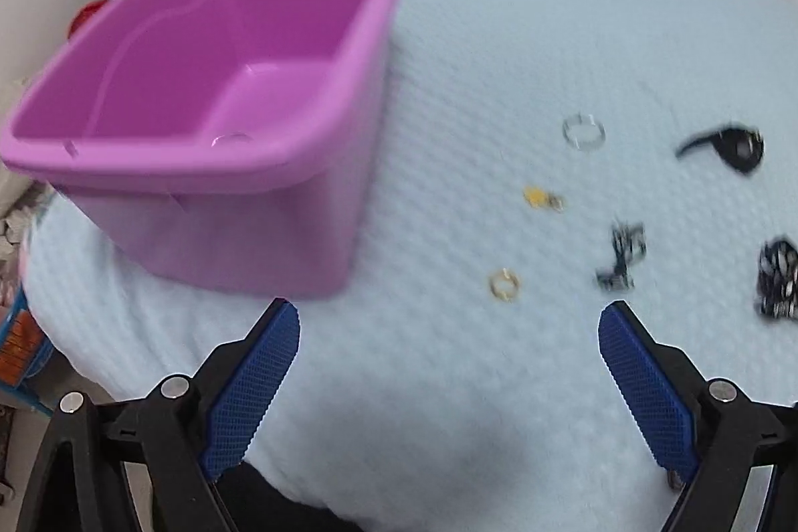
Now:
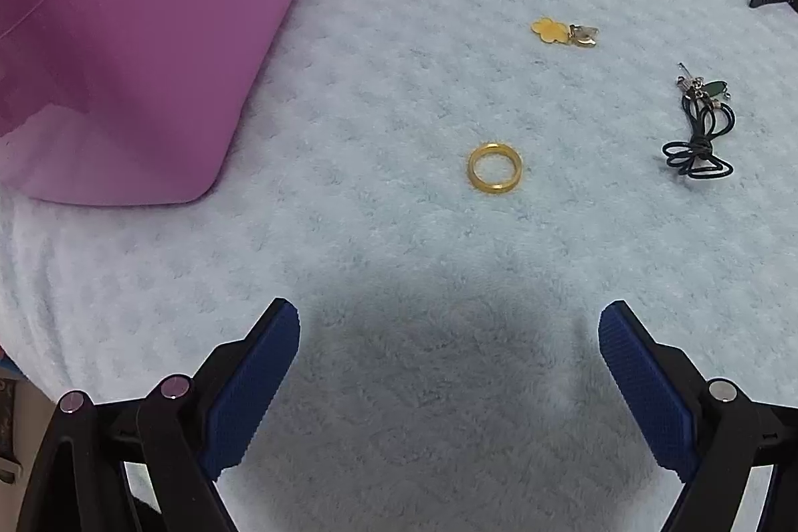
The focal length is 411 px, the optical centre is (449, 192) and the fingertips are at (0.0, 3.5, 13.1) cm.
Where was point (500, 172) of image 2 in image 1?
[507, 287]
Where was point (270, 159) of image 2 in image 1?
[379, 275]
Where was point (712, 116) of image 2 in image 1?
[630, 249]
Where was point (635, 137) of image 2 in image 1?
[582, 267]
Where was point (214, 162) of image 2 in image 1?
[341, 274]
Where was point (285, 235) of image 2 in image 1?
[394, 321]
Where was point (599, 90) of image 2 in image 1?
[563, 238]
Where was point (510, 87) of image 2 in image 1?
[512, 237]
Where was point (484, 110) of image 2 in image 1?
[498, 250]
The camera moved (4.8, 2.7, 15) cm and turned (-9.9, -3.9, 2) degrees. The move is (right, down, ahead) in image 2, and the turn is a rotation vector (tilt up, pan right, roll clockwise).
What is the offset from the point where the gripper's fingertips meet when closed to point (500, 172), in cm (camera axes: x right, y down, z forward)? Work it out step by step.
In image 1: (507, 287)
Lens distortion: too large to triangulate
Depth by eye ≈ 16.7 cm
Right of the camera = (x - centre x) * depth / focal length = (500 - 449) * 16.7 / 411 = 2.1 cm
Down from the camera = (y - centre y) * depth / focal length = (172 - 192) * 16.7 / 411 = -0.8 cm
Offset = (right, down, depth) - fingertips = (2.1, -0.8, 16.7) - (0.0, 3.5, 13.1) = (2.1, -4.3, 3.6) cm
Is that point where the fingertips would close? no
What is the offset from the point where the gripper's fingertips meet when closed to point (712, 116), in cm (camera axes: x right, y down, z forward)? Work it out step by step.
In image 1: (630, 249)
Lens distortion: too large to triangulate
Depth by eye ≈ 18.2 cm
Right of the camera ≈ 13.8 cm
Down from the camera ≈ -4.0 cm
Offset = (right, down, depth) - fingertips = (13.8, -4.0, 18.2) - (0.0, 3.5, 13.1) = (13.8, -7.5, 5.1) cm
Is that point where the fingertips would close? no
